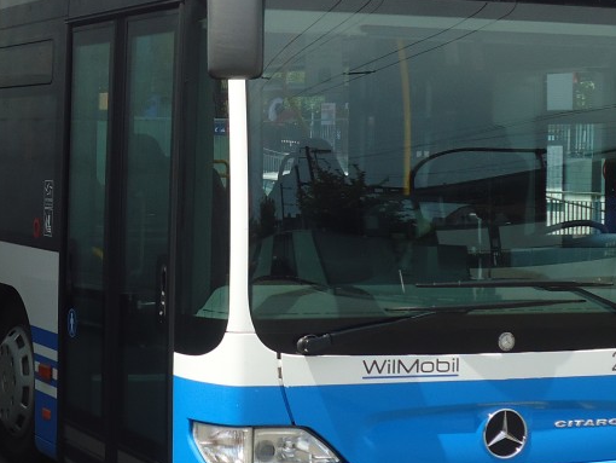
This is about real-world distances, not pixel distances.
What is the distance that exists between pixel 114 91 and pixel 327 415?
195 cm

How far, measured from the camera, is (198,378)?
20.2 feet

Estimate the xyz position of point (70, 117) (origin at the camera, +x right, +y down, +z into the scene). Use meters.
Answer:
(-1.21, -0.58, 7.64)

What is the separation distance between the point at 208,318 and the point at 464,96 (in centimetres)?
142

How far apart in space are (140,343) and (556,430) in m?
1.83

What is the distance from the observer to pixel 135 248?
6.78 meters

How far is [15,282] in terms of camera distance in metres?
8.25

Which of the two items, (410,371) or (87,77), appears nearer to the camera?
(410,371)

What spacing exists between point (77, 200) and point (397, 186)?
194 centimetres

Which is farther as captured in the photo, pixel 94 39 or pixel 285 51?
pixel 94 39

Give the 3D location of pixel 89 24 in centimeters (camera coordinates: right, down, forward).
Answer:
(-108, -102, 742)

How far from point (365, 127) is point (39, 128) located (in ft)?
8.06

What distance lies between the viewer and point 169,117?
6453mm

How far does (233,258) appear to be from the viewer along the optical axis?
19.8 ft

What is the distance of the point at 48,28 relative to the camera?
7.94 metres

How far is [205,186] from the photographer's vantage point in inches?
242

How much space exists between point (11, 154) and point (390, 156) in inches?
116

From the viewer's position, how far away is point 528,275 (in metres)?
6.50

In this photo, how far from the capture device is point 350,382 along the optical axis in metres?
6.18

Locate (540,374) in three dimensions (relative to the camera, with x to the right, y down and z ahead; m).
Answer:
(0.97, 0.60, 6.52)
